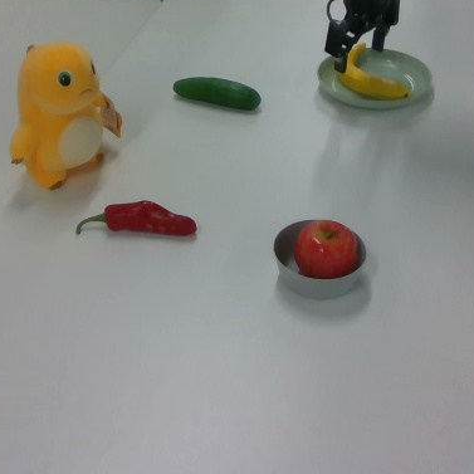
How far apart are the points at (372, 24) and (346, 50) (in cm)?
6.6
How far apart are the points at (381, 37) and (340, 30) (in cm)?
12.9
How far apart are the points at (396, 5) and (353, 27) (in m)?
0.10
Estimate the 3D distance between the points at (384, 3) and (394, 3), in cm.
7.4
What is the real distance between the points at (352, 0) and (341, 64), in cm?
11.7
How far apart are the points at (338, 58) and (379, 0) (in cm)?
12.4
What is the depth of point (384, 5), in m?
1.24
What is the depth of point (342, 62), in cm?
131.1
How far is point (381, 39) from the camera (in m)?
1.34
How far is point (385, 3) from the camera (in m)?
1.24
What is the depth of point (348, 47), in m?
1.29
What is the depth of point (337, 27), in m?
1.26
